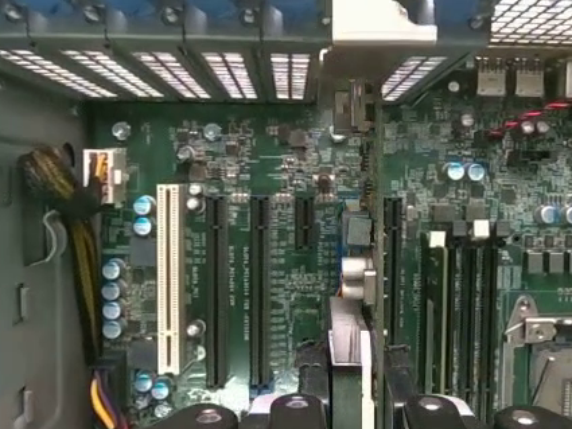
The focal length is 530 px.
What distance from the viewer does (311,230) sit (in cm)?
24.2

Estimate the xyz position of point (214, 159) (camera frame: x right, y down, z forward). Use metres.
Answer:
(-0.033, -0.026, 0.251)

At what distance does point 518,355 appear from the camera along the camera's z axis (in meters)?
0.252

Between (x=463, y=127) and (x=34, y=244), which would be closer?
(x=34, y=244)

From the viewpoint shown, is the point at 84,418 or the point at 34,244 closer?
the point at 34,244

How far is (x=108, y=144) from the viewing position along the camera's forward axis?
25.1 cm

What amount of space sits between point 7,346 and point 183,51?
11.9 cm

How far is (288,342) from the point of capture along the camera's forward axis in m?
0.254

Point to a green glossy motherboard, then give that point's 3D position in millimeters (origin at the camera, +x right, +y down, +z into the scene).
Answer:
(299, 176), at (7, -18, 251)

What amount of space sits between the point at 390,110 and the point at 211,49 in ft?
0.395

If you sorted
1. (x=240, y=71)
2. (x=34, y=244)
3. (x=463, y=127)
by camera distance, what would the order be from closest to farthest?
(x=240, y=71)
(x=34, y=244)
(x=463, y=127)

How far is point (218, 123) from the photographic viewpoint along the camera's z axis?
0.822 ft

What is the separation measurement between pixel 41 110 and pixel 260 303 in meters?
0.122

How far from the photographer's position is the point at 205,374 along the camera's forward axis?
0.831ft

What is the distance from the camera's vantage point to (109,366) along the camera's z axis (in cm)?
23.7

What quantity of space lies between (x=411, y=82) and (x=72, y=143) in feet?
0.489

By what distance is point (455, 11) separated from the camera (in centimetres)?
13.3

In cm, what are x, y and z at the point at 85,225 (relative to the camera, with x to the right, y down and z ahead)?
(-8.5, 0.5, 23.1)
